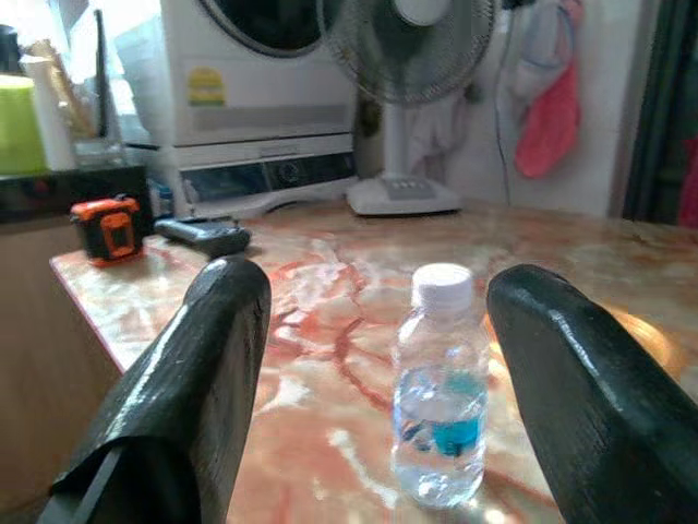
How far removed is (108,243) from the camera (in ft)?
2.184

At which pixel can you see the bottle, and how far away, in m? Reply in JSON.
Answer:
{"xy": [438, 386], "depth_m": 0.226}

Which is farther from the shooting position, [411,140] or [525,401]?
[411,140]

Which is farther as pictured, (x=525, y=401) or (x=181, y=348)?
(x=525, y=401)

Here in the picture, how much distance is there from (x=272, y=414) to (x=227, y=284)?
270 mm

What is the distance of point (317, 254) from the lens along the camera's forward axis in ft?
2.236

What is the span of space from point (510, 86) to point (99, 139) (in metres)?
0.973

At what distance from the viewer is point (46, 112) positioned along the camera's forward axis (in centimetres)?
94.6

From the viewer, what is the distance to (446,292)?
0.221m

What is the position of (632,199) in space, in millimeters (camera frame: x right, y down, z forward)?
(631, -139, 1005)

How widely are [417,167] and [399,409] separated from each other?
1.039m

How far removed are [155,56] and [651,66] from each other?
1.053 meters

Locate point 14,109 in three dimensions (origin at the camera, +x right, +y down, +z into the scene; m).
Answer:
(-0.715, -0.318, 0.930)

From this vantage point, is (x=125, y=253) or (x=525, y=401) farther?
(x=125, y=253)

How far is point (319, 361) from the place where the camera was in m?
0.397

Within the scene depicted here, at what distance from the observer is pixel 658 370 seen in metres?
0.063

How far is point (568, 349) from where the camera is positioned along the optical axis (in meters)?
0.069

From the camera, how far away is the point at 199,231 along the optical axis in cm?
70.4
